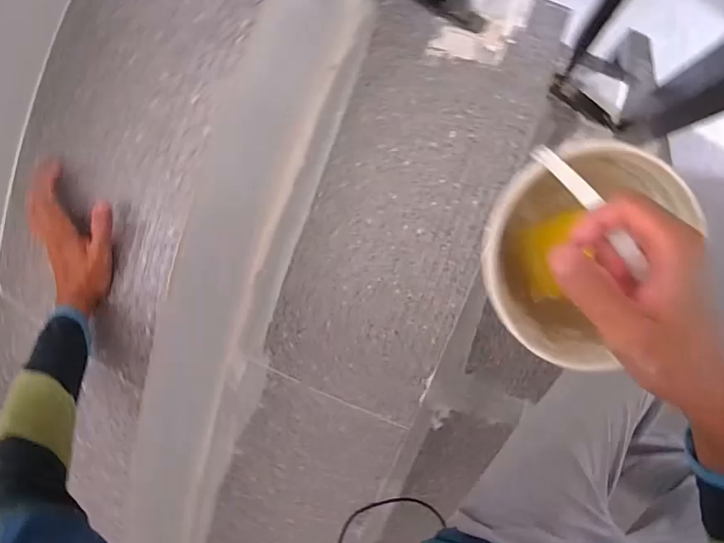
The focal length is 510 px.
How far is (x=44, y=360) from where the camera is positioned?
44.2cm

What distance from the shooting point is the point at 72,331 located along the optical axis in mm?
446

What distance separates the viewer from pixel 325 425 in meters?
0.70

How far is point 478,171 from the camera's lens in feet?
1.99

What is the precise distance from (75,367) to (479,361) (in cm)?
63.0

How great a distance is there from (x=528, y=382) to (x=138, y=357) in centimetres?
63.3

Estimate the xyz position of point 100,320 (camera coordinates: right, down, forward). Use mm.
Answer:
(-289, 59, 508)

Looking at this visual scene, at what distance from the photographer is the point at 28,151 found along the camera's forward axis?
0.51 metres

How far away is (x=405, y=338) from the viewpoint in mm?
656

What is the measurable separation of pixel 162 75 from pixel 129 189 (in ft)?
0.40

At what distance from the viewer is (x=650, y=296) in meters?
0.21

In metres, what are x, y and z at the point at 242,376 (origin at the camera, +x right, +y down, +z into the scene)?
(-0.174, 0.153, 0.713)

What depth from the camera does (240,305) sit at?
0.69m

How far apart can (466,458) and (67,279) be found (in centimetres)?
72.4

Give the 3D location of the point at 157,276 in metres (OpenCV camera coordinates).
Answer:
(-0.208, 0.008, 0.487)

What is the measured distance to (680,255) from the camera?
20.6 centimetres
